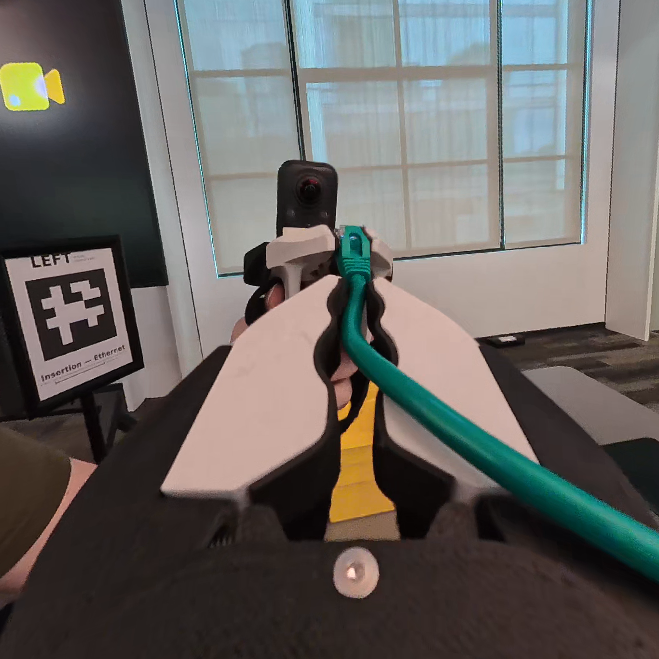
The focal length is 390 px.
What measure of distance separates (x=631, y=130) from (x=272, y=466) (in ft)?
12.39

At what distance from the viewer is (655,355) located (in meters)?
2.55

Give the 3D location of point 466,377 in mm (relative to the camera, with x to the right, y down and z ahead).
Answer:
(31, 10, 85)

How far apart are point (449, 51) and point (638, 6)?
134.8 cm

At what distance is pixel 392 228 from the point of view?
2949mm

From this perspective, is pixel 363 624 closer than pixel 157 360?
Yes

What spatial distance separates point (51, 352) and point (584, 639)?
916 mm

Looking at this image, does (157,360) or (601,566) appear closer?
(601,566)

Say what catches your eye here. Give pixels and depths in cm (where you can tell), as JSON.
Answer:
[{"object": "yellow bin", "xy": [357, 485], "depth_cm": 45.4}, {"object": "plug", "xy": [352, 250], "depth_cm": 16.1}, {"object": "green cord", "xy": [525, 470]}]

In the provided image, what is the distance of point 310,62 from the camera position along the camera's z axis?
2.62m

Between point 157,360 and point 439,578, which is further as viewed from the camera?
point 157,360

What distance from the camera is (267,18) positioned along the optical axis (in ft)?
8.31

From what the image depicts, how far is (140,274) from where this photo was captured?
54.68 inches

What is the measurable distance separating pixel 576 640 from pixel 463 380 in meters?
0.05

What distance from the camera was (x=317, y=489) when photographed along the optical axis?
7.7cm

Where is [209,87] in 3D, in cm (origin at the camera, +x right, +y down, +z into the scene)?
(-81.8, -167.8, 262.6)

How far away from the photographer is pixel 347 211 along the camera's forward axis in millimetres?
2898

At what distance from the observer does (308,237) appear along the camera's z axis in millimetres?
167
